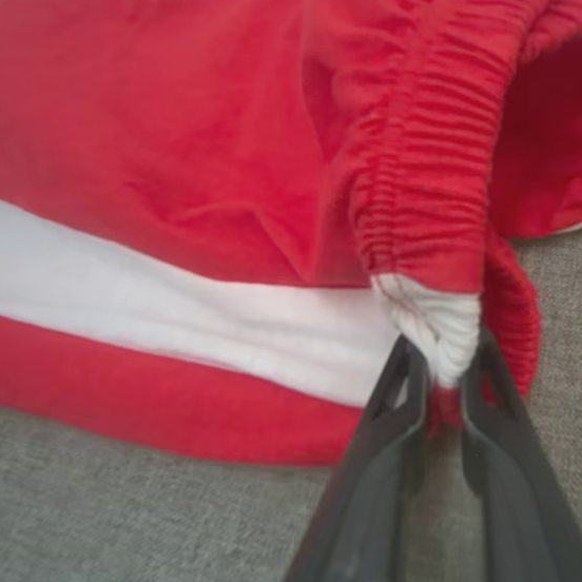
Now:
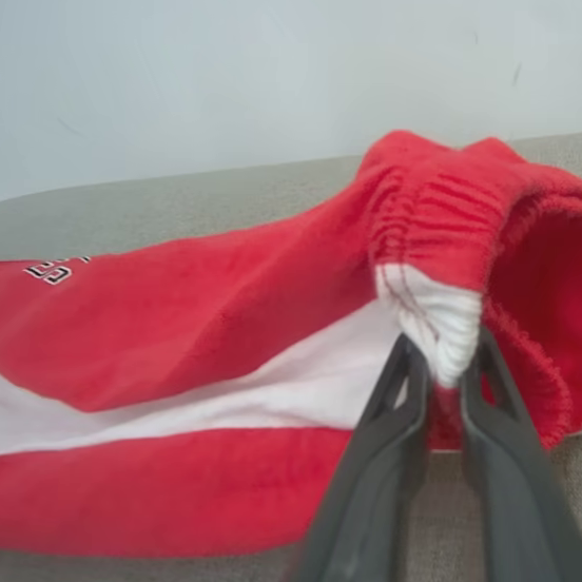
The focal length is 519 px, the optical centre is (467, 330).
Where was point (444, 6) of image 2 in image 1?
out of view
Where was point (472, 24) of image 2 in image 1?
out of view
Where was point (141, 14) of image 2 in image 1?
out of view
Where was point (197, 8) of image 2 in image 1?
out of view
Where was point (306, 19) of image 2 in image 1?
out of view
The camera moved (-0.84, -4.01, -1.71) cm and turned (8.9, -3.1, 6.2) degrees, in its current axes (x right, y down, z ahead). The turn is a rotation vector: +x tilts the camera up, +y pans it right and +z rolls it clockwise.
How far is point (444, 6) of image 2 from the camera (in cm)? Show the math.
In image 1: out of view, so can't triangulate
Depth by eye ≈ 45.3 cm
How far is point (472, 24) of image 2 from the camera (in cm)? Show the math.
In image 1: out of view, so can't triangulate
Depth by eye ≈ 45.6 cm
